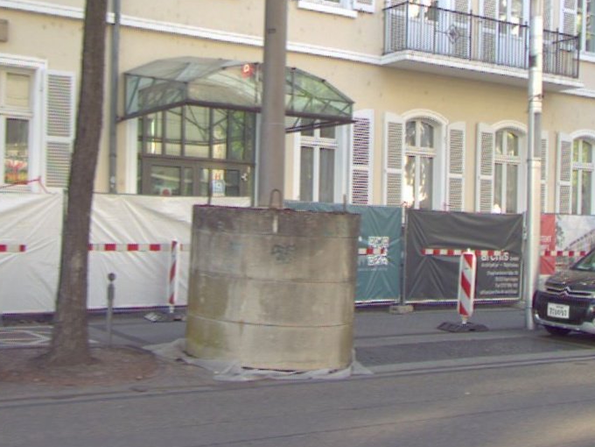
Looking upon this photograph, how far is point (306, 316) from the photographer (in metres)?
10.3

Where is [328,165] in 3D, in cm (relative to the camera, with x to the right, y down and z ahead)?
(58, -111, 1741)

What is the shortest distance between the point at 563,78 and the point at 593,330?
729cm

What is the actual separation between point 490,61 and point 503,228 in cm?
338

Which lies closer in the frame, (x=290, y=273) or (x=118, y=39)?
(x=290, y=273)

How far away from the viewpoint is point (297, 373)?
9.84 metres

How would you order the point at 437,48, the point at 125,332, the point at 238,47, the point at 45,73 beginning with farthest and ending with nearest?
the point at 437,48 > the point at 238,47 > the point at 45,73 > the point at 125,332

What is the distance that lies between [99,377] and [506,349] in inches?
239

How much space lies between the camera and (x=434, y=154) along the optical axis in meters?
19.0

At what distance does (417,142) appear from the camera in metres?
18.8

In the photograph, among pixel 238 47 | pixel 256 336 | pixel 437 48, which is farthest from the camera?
pixel 437 48

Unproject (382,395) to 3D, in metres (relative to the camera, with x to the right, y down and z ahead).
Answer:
(0.79, 1.57, 8.29)

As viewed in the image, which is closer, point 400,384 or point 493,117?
point 400,384

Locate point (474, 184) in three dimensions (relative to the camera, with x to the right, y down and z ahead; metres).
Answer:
(3.85, -0.82, 19.51)

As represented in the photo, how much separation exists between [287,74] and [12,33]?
4.42m

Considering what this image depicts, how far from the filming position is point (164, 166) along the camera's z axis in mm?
15251

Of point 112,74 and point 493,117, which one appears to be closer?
point 112,74

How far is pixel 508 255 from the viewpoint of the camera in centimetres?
1906

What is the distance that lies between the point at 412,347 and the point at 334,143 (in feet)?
20.4

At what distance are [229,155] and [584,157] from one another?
1037 centimetres

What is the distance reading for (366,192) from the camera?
17711mm

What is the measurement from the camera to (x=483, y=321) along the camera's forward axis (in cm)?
1535

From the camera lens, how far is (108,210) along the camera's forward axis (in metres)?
13.5
